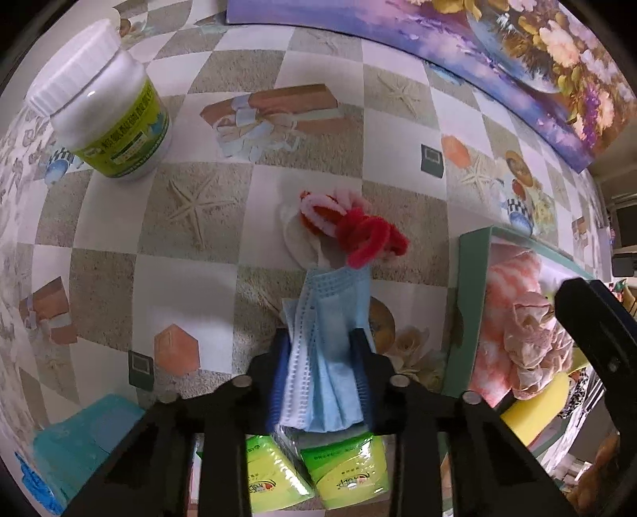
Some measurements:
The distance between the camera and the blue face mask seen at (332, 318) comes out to 11.3 cm.
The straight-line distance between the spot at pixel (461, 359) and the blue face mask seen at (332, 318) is 8.9 cm.
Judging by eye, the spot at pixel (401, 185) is 14.6 cm from the camera.
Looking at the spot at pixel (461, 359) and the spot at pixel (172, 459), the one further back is the spot at pixel (461, 359).
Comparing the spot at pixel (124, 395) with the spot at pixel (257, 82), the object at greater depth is the spot at pixel (257, 82).
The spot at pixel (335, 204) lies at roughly 12.5 cm from the camera.
